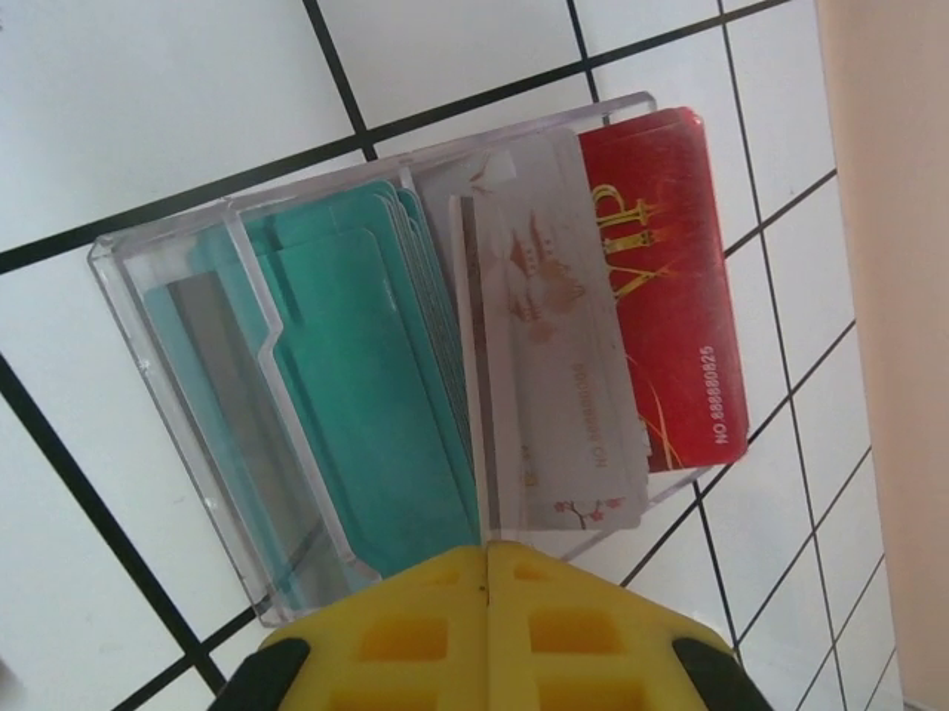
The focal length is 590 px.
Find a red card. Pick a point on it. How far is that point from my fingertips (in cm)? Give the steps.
Where the fingertips would meet: pixel (487, 577), depth ≈ 9.3 cm
Red card: pixel (666, 282), depth ≈ 14.0 cm
Forward = object depth − fingertip depth = 14.0 − 9.3 = 4.7 cm
Right of the fingertips ≈ 4.4 cm
Down from the fingertips ≈ -5.4 cm
Straight-line distance = √(forward² + right² + down²) = √(4.7² + 4.4² + (-5.4)²) = 8.4 cm
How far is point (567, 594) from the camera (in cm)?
7.3
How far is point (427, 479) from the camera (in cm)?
12.2
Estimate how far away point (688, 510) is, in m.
0.28
